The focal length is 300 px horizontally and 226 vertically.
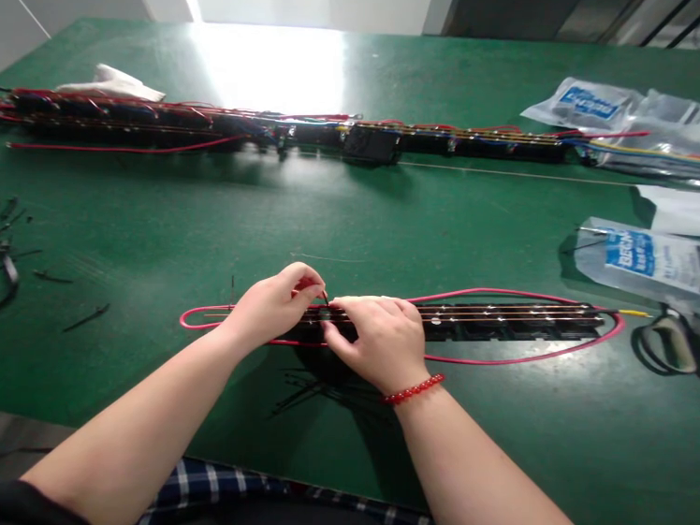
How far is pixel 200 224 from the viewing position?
1.496ft

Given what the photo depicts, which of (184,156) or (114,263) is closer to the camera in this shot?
(114,263)

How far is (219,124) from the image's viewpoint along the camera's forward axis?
0.53 meters

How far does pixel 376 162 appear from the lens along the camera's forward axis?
0.56m

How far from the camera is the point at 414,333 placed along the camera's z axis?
31.0 cm

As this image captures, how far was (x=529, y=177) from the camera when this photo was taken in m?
0.56

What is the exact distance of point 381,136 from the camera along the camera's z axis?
53.4 centimetres

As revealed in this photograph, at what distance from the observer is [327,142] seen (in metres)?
0.60

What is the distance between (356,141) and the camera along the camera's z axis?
0.54m

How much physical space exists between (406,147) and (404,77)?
319 millimetres

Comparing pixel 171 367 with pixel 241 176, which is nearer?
pixel 171 367

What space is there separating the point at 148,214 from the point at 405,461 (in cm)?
56.0

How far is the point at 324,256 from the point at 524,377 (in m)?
0.30

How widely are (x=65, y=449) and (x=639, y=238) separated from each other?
0.67m

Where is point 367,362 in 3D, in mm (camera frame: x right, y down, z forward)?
(15, 128, 284)

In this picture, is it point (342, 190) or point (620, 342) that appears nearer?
point (620, 342)

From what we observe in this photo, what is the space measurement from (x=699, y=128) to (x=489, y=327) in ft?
2.16

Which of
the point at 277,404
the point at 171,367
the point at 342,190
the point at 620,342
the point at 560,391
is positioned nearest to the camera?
the point at 171,367

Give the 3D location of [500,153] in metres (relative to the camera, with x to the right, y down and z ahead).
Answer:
(0.255, -0.250, 0.579)

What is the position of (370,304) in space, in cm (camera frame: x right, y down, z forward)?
(2.0, 5.9, 31.8)

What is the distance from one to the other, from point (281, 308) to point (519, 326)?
0.901 ft

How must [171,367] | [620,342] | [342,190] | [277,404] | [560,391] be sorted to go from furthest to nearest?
[342,190]
[620,342]
[560,391]
[277,404]
[171,367]

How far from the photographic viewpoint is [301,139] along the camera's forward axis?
596 millimetres
